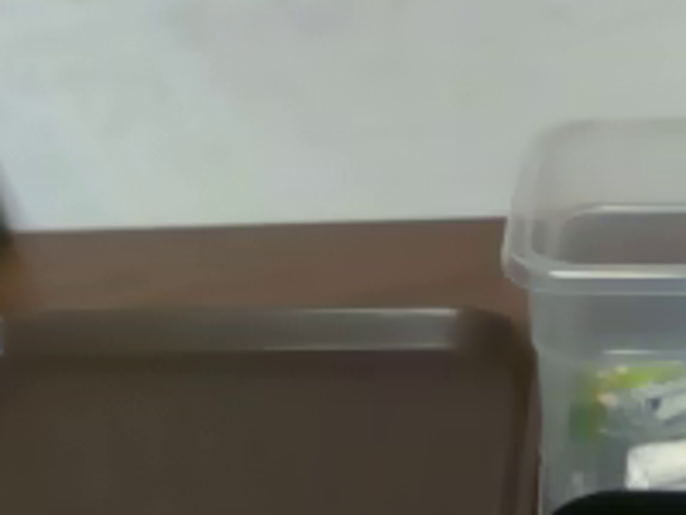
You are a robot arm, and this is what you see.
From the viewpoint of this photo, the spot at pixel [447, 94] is 24 inches away.
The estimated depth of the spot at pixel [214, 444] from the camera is 17 inches.
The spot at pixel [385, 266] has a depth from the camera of 23 inches.
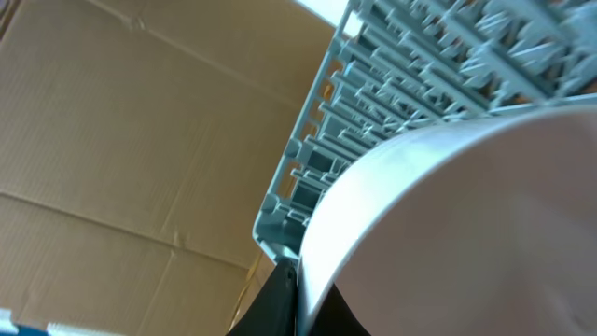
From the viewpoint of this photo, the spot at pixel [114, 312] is 24 inches away.
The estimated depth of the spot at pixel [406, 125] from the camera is 15 inches.
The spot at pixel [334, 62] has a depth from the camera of 21 inches.
